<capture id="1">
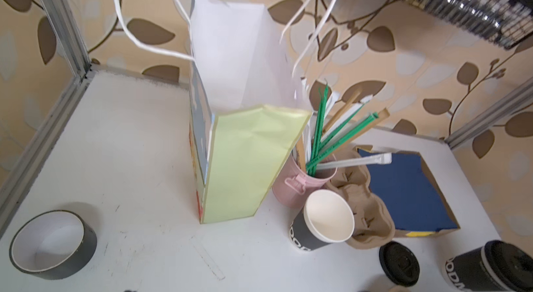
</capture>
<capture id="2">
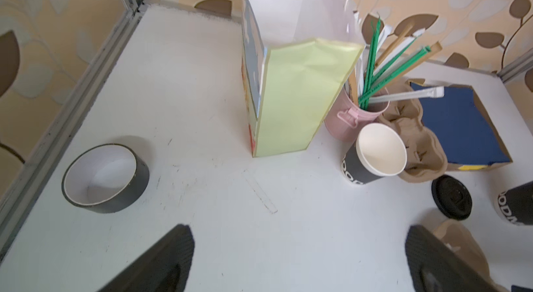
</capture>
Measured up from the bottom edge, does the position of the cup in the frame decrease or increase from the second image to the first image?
decrease
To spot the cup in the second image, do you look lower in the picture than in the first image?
no
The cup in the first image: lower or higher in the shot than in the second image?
lower
